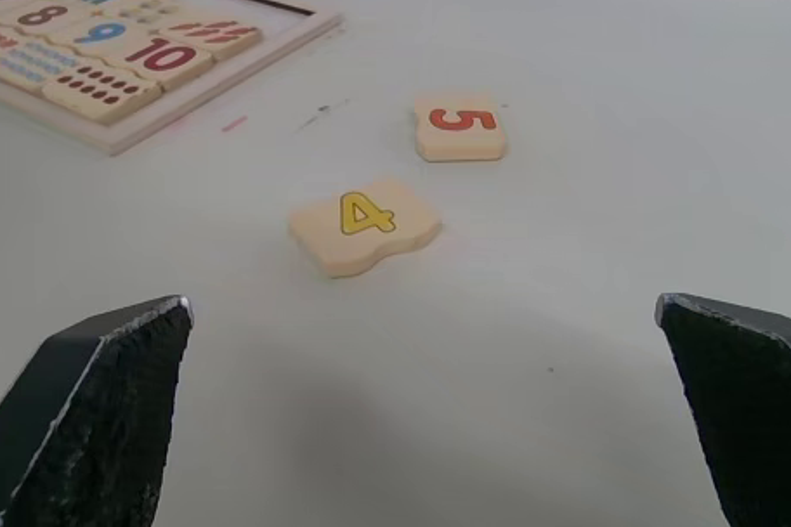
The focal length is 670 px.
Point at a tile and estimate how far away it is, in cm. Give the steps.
Position in the image: (349, 231)
Edges: (303, 248), (430, 206)
Apparent size = sqrt((430 - 303)^2 + (248 - 206)^2) = 134 px
Real size: about 3.8 cm
Distance from the camera = focal length * real size / apparent size = 670 * 3.8 / 134 = 19.0 cm
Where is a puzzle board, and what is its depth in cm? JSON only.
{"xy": [103, 44], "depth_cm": 26.9}
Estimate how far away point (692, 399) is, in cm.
9.2
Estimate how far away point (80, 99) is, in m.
0.236
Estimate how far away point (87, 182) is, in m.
0.205
